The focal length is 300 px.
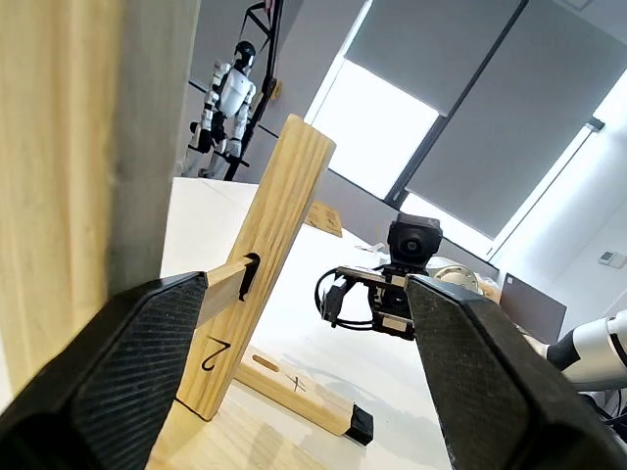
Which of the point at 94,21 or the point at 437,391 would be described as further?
the point at 437,391

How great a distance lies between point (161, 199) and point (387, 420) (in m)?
0.374

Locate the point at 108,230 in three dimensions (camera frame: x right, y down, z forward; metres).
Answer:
(-0.043, -0.005, 0.063)

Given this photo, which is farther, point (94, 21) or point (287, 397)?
point (287, 397)

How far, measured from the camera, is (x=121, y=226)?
6.5cm

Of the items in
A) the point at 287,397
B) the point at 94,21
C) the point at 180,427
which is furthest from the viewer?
the point at 287,397

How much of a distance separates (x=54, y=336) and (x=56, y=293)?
15 millimetres

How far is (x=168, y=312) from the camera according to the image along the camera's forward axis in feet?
0.232

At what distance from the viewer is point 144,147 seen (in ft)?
0.200

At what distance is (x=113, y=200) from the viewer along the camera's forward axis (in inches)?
2.37

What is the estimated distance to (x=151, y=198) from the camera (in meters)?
0.070

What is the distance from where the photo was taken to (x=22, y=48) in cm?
4.7

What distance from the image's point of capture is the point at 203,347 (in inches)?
7.95

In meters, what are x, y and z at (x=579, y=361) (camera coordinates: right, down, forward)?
(0.275, 0.109, 0.306)

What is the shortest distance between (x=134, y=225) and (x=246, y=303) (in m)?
0.128

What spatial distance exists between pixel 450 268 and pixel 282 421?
0.245 metres

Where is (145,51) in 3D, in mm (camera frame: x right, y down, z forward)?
(-30, -36, 53)

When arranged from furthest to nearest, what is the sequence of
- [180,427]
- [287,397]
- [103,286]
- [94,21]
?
[287,397] → [180,427] → [103,286] → [94,21]

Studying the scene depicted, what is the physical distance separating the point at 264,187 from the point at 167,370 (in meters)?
0.124

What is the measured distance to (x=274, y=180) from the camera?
17.3 cm

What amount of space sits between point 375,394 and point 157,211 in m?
0.386

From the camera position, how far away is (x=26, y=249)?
0.209 feet

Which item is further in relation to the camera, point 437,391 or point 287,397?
point 287,397
